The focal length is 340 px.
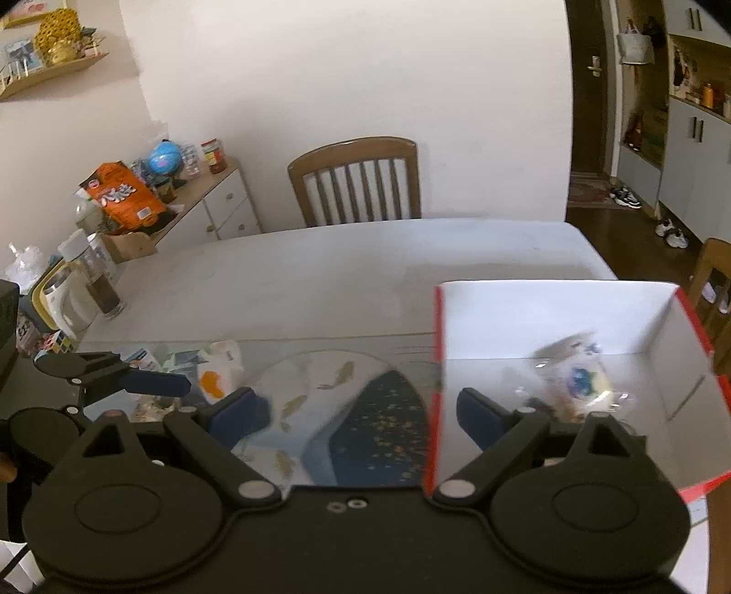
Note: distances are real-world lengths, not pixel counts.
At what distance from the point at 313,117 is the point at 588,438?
1269 millimetres

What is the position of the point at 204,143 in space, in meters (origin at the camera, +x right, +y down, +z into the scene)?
(-0.590, -0.649, 1.092)

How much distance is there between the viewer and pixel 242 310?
0.525 metres

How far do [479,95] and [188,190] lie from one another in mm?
1100

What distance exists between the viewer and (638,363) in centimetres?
30.5

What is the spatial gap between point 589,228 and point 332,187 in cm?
175.2

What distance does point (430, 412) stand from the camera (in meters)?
0.337

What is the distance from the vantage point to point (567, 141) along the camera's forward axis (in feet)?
3.220

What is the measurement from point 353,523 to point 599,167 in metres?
3.403

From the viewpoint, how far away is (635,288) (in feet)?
0.861

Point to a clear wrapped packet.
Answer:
(580, 379)

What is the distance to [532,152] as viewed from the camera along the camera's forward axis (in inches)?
41.23

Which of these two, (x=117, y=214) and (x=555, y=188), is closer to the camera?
(x=117, y=214)

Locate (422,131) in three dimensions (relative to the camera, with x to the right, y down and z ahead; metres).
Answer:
(0.228, -0.641, 1.069)

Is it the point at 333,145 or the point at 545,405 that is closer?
the point at 545,405

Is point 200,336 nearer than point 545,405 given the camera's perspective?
No

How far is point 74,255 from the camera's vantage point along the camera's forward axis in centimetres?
48.9

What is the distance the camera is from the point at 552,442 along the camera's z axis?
0.260 ft
